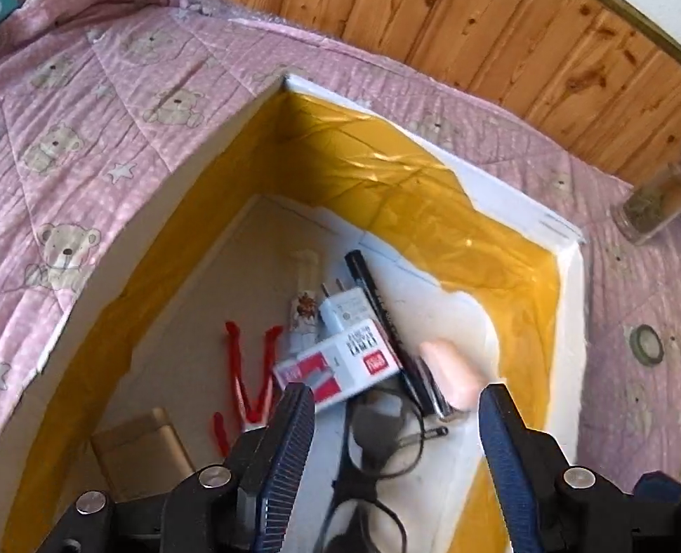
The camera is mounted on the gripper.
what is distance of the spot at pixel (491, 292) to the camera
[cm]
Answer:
32 cm
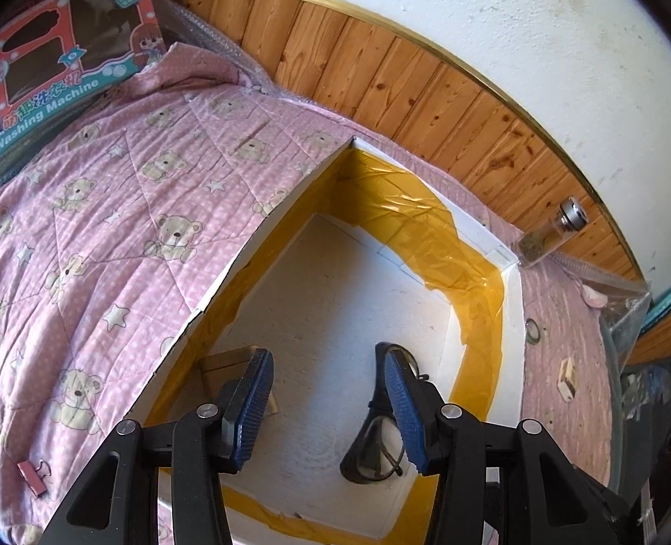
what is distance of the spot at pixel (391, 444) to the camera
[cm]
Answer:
23 cm
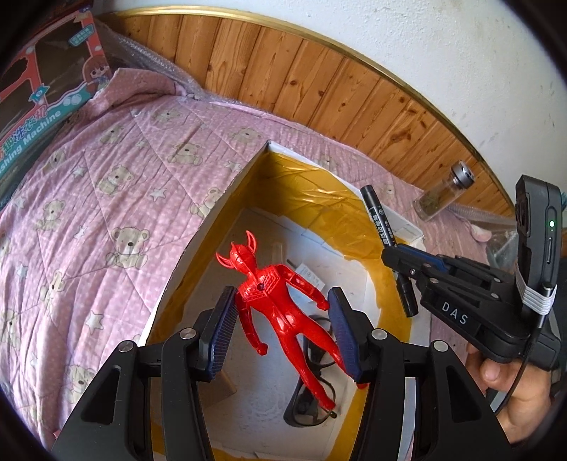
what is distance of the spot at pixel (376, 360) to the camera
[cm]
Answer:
7 cm
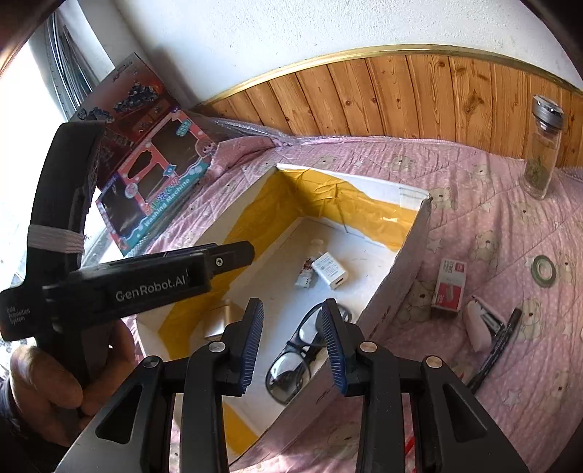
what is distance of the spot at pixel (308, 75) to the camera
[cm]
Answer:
43 cm
